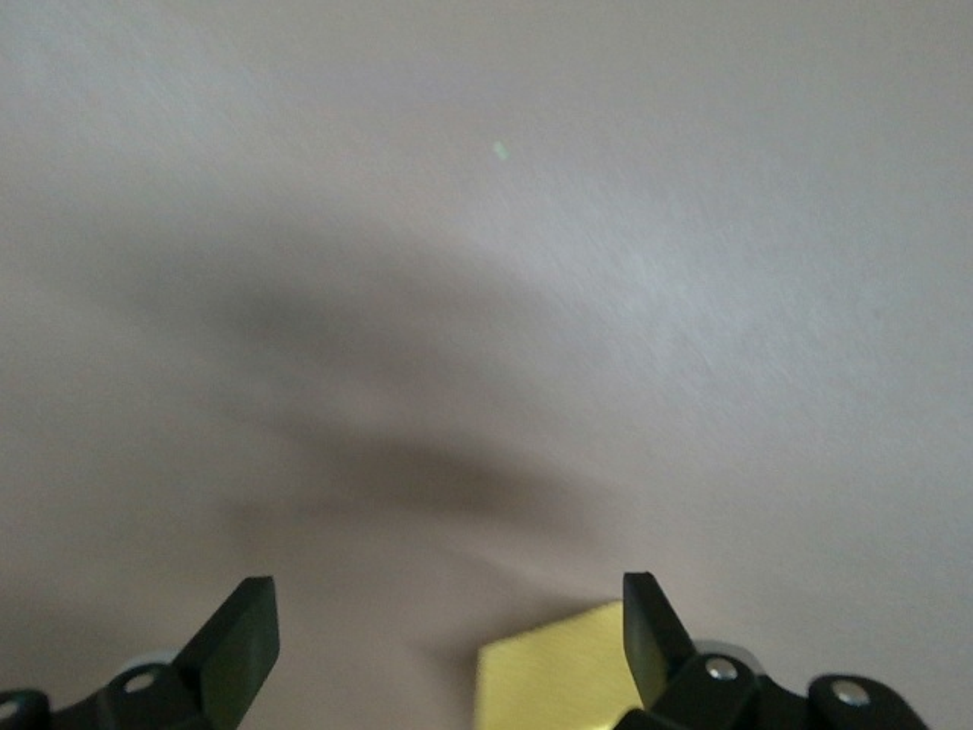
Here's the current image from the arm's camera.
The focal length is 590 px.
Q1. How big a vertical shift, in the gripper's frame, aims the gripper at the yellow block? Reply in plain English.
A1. Target offset 48 millimeters down.

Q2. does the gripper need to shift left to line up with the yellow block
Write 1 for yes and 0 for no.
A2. 0

